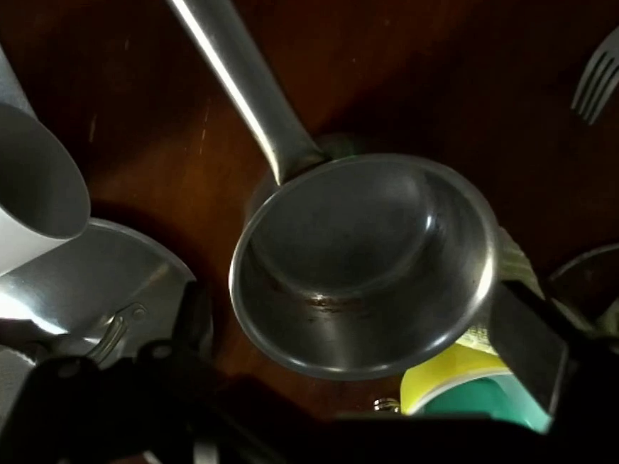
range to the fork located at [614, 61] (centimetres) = 33.7
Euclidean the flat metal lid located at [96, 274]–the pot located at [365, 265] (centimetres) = 19.4
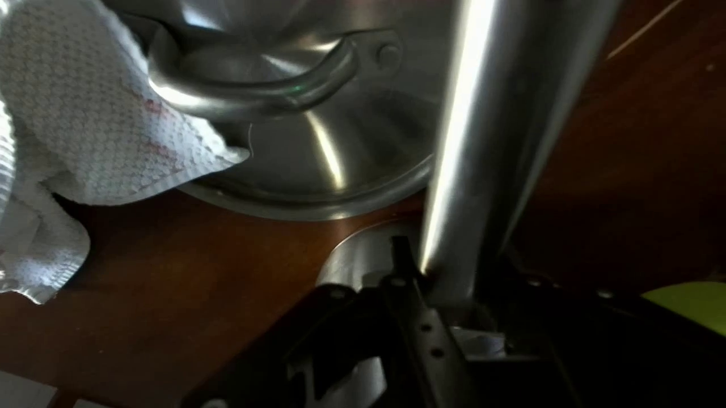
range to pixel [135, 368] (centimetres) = 37.1
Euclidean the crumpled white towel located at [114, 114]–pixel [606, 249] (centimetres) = 25.3
